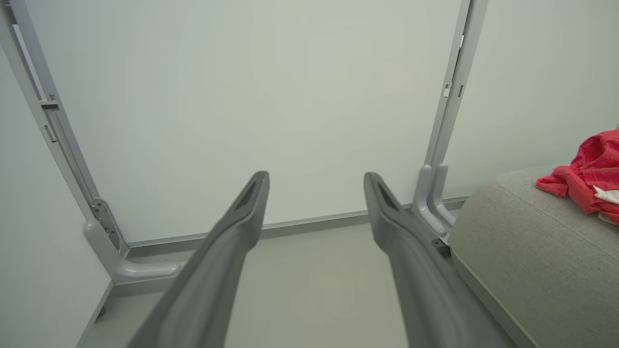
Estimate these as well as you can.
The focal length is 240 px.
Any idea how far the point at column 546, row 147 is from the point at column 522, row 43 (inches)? 17.8 in
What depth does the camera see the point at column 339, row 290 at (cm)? 61.4 cm
